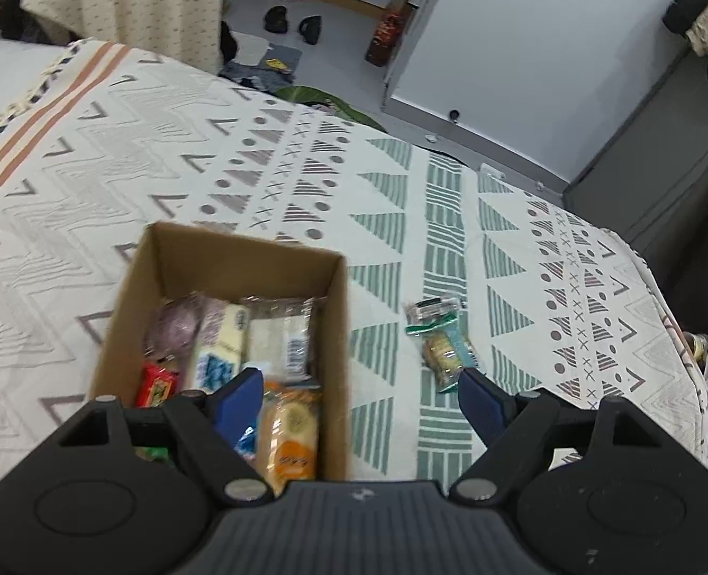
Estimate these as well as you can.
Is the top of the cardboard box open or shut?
The top of the box is open.
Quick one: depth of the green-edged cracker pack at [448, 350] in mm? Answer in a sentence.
The depth is 379 mm.
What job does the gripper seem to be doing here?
It seems to be moving small packets into or out of a box.
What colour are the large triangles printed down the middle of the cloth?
Muted green
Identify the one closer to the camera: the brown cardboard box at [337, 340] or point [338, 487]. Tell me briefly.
Closer: point [338, 487]
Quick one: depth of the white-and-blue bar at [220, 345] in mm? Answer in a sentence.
That's 285 mm.
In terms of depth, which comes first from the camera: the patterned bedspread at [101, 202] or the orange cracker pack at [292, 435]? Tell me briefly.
the orange cracker pack
